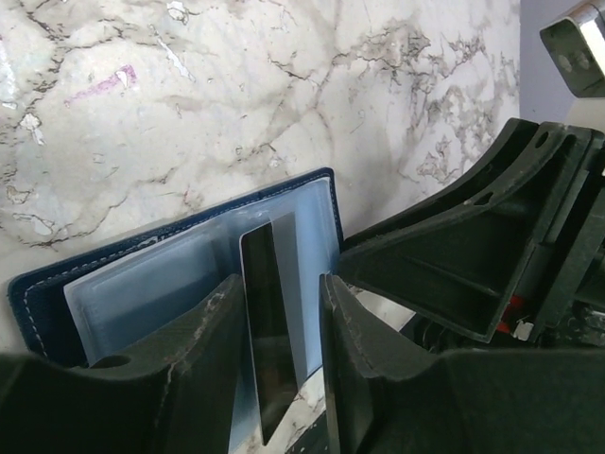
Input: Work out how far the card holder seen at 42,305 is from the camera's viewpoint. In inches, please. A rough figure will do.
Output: 5 inches
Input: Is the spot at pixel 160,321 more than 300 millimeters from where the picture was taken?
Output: Nope
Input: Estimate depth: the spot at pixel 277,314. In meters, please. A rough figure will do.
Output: 0.19 meters
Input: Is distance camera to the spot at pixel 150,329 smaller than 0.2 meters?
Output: Yep
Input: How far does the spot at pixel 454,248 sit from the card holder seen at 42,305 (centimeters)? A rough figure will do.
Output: 16 centimeters
